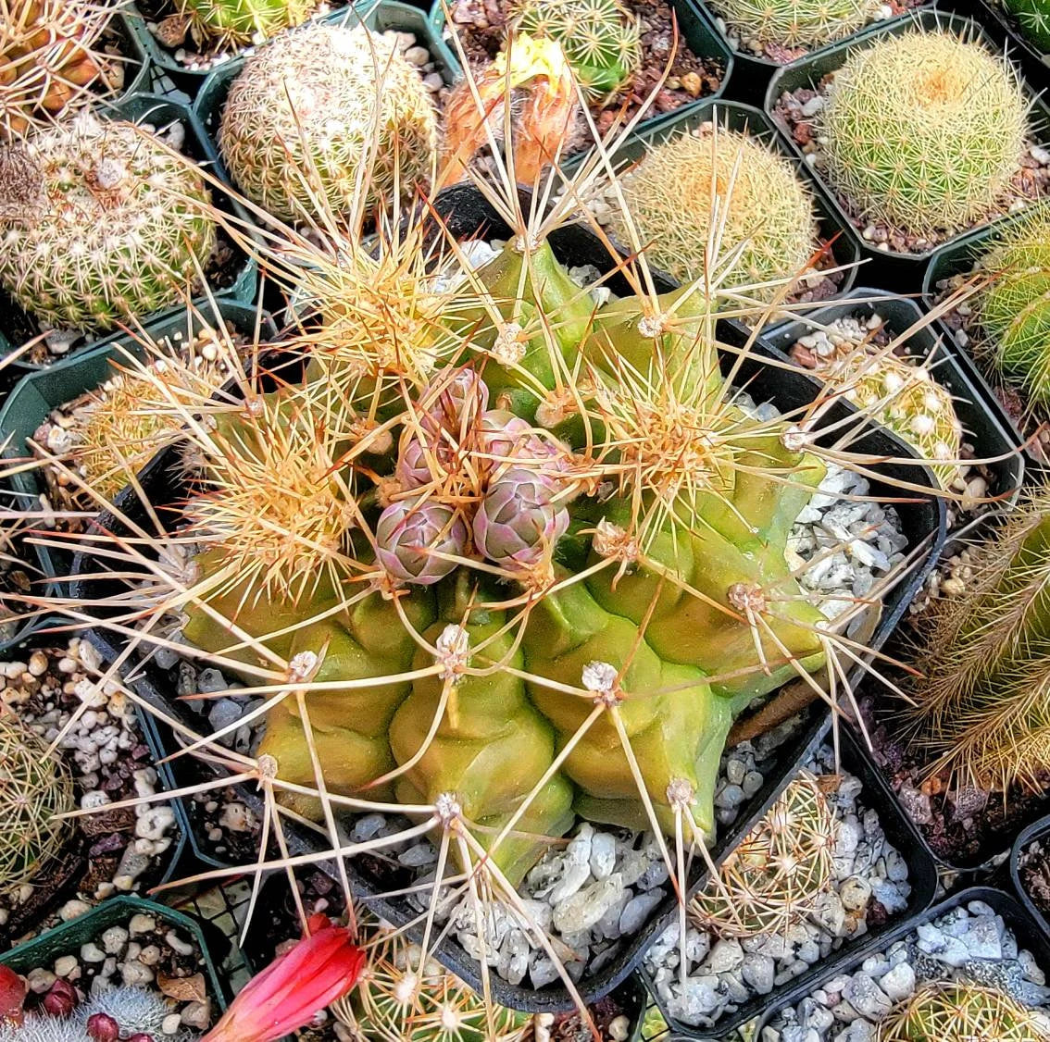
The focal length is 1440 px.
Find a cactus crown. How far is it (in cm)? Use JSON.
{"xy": [328, 124], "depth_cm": 32.3}
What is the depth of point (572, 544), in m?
0.235
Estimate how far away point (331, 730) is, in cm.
23.3
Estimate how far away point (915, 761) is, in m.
0.320
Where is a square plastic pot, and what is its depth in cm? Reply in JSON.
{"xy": [792, 752], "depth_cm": 26.2}
